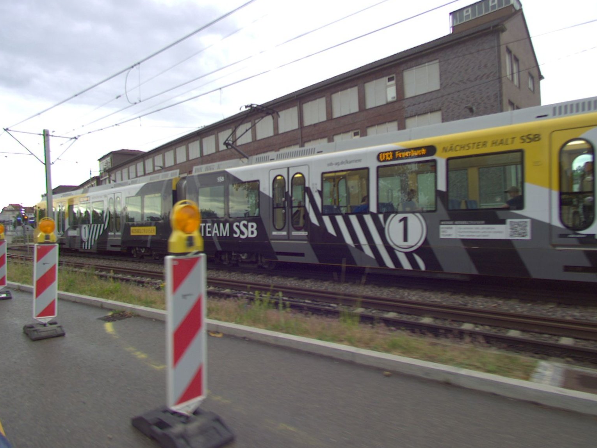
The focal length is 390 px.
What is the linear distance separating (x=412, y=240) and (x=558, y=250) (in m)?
2.79

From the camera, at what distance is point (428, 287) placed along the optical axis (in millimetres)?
9046

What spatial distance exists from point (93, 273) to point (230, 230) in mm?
4514

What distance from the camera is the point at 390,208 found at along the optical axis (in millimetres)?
9523

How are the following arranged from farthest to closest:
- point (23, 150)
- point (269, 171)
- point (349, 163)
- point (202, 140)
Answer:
point (202, 140) > point (23, 150) > point (269, 171) > point (349, 163)

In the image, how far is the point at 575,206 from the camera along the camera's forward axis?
24.3ft

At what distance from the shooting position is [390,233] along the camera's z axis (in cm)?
949

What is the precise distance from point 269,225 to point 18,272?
7671 mm

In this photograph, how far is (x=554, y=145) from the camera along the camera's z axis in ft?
24.4

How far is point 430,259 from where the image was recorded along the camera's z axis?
8949mm

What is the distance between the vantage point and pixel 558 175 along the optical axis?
7436mm

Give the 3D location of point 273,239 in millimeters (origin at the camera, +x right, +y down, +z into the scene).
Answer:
(-752, 450, 11853)

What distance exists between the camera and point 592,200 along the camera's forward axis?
7033 millimetres

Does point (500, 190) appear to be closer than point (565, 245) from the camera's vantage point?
No

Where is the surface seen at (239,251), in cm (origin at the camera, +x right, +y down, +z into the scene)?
(-205, 93, 1333)

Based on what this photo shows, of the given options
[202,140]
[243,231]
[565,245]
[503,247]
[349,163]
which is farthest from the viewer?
[202,140]

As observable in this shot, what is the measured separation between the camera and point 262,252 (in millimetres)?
12549

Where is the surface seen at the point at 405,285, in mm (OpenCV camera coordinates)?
(2525, 1415, 9318)

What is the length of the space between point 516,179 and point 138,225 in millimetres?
14463

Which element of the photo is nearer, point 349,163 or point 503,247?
point 503,247

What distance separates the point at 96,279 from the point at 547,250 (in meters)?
9.96

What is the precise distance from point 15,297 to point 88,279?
5.45 ft

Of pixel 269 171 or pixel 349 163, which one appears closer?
pixel 349 163
